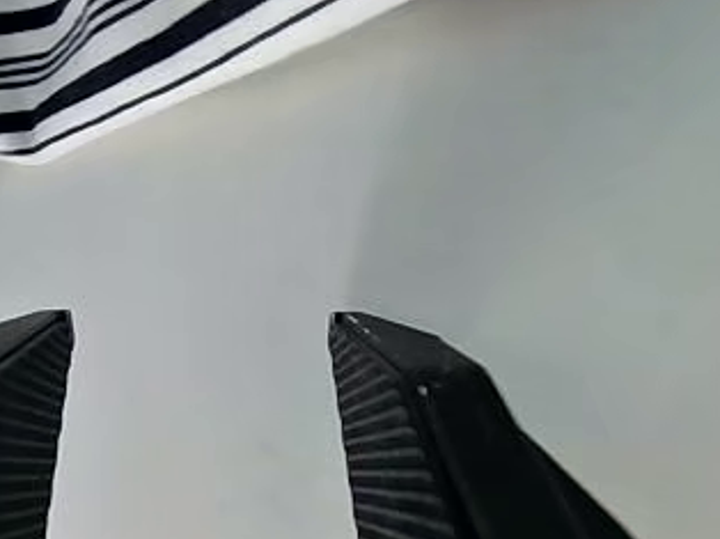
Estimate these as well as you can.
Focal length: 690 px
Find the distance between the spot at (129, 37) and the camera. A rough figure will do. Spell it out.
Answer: five inches
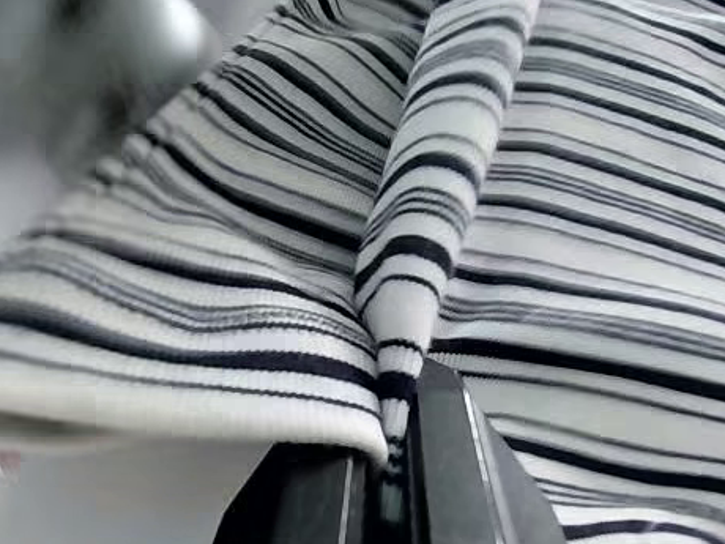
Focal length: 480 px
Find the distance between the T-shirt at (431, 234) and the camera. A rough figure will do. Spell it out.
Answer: three inches
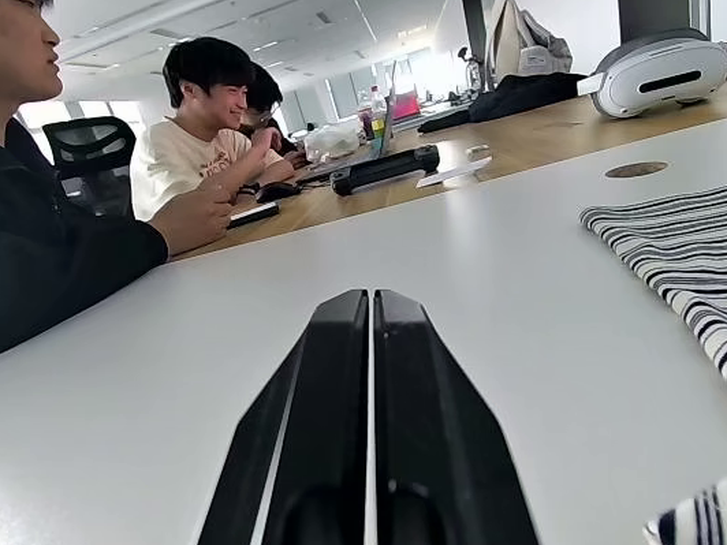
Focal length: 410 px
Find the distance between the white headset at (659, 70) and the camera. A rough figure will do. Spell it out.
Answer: twenty-three inches
